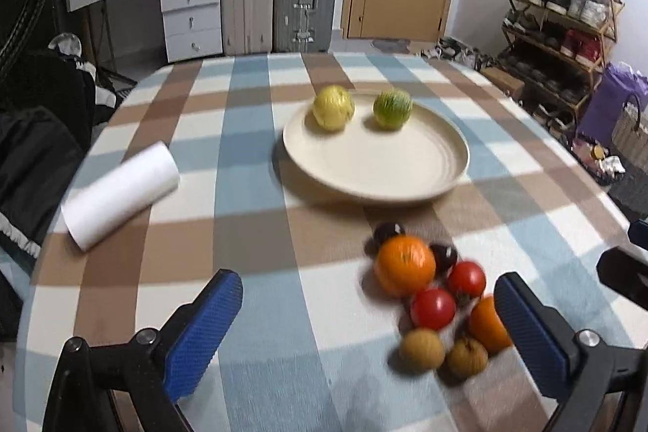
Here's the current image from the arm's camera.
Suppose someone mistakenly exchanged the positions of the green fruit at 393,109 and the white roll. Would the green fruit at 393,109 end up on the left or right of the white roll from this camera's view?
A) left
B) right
A
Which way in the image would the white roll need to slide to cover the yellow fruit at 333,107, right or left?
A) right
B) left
A
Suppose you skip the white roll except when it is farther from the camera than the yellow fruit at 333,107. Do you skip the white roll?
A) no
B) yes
B
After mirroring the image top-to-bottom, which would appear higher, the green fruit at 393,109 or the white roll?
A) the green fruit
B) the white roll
B
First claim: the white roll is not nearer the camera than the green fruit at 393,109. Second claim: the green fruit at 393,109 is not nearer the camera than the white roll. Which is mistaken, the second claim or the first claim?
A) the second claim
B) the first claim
B
